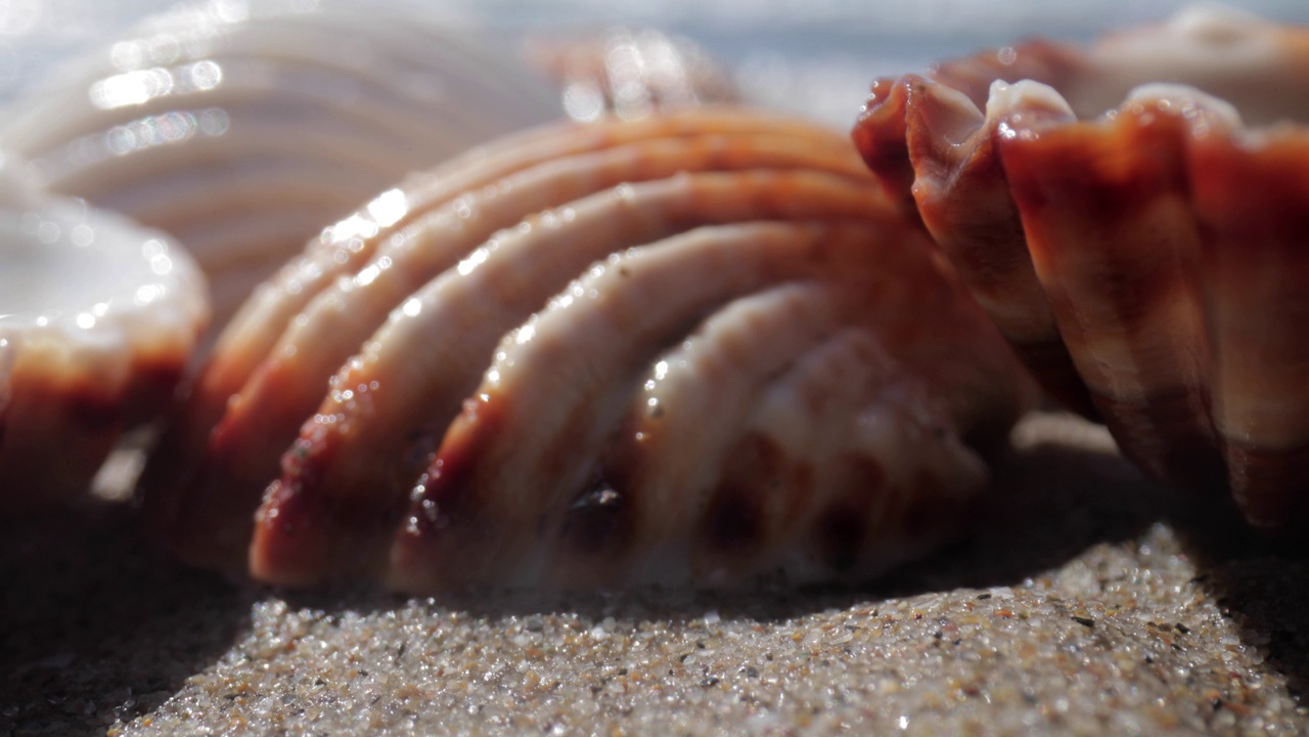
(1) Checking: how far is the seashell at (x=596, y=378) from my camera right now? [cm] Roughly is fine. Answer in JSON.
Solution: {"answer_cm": 5}
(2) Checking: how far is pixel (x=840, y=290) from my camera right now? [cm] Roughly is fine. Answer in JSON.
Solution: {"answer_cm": 5}
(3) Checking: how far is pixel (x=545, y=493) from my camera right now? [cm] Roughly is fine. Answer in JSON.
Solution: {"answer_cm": 5}
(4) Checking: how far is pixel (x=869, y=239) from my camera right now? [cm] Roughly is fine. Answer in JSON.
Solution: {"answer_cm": 5}
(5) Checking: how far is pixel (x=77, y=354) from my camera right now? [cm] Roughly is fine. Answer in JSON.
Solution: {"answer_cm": 5}
